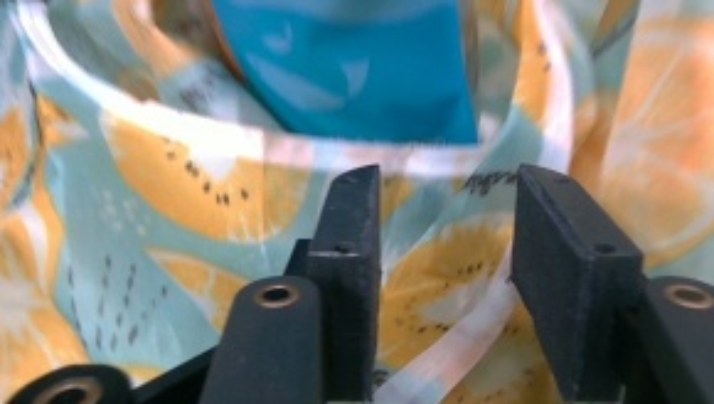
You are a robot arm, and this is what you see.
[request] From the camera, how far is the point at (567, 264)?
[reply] It's about 0.075 m away.
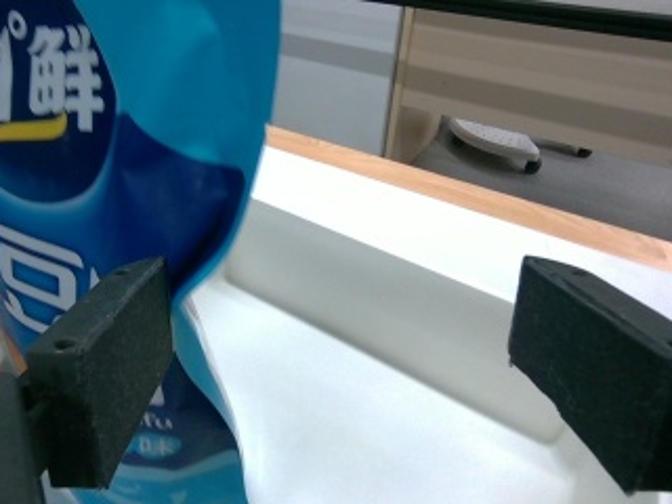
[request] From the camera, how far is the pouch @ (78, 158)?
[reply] It's about 0.124 m away.
